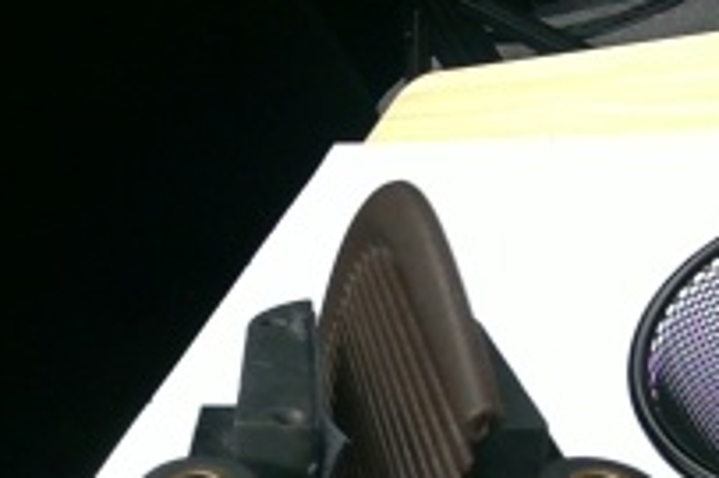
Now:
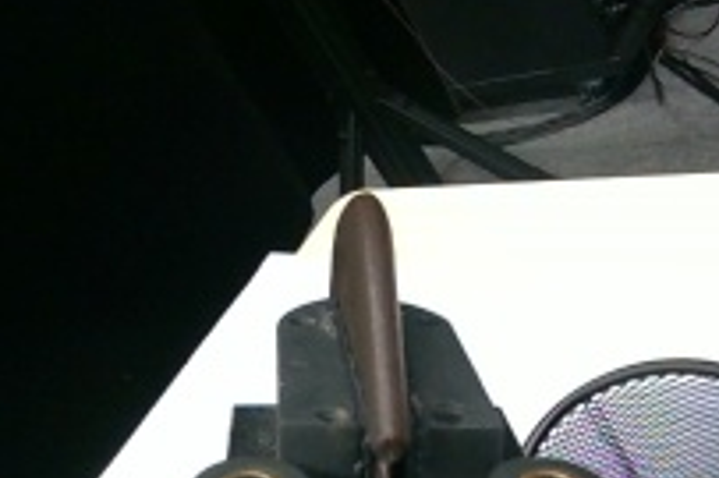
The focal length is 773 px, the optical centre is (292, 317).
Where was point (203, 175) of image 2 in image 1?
[262, 83]
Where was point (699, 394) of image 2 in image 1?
out of view
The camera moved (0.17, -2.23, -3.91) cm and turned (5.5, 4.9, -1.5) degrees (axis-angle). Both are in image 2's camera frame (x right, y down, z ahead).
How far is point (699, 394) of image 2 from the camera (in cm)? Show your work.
Same point in image 1: out of view, so can't triangulate
Estimated depth ≈ 24.7 cm
